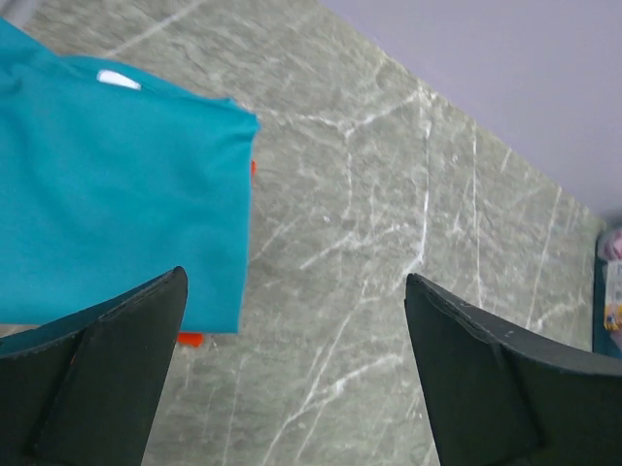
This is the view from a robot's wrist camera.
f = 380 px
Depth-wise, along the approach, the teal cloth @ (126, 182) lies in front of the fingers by 103 mm.
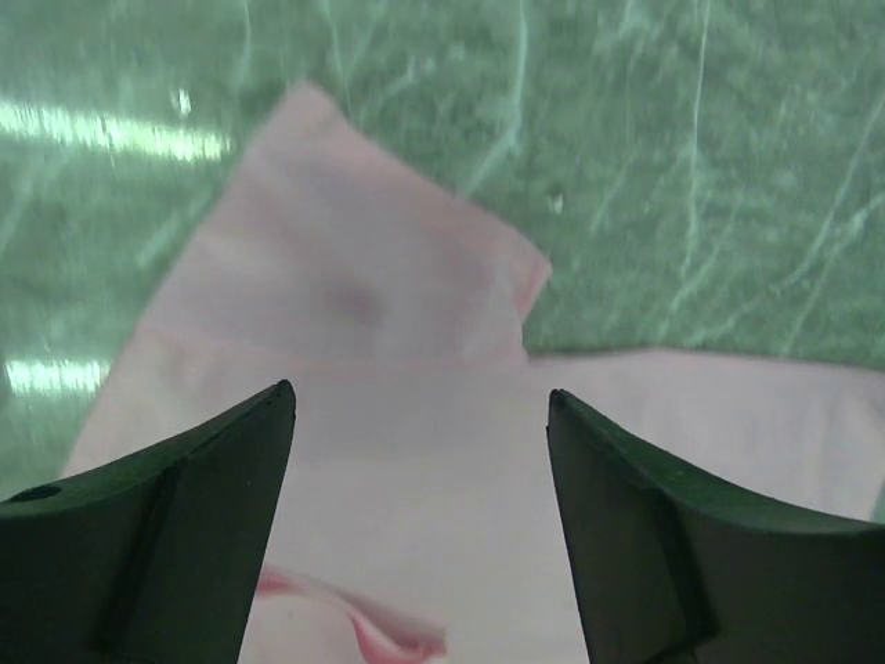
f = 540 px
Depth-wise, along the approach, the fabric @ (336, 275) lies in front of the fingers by 99 mm.
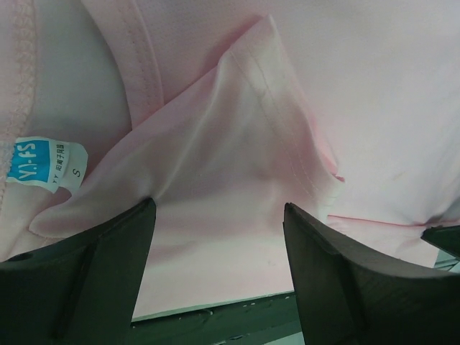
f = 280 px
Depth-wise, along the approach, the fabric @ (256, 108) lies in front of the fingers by 35 mm.
